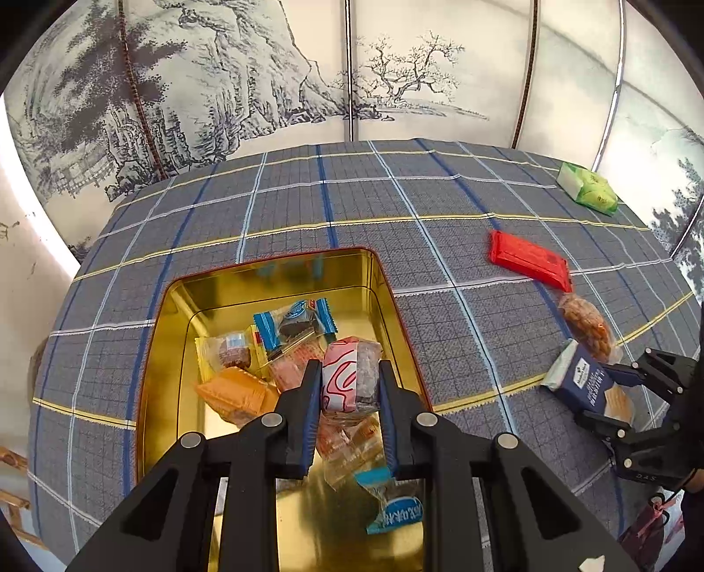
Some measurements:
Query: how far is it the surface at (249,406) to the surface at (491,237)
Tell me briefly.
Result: About 30.1 cm.
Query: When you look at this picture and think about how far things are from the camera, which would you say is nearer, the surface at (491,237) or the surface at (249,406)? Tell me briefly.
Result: The surface at (249,406) is the nearer one.
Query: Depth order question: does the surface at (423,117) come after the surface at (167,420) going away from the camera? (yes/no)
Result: Yes.
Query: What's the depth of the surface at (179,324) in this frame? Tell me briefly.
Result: It's about 19.7 cm away.
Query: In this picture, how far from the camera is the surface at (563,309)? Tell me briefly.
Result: It's 20.8 cm away.
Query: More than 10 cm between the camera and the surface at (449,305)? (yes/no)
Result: Yes.
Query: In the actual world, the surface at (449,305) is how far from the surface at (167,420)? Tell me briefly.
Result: That's roughly 25.1 cm.
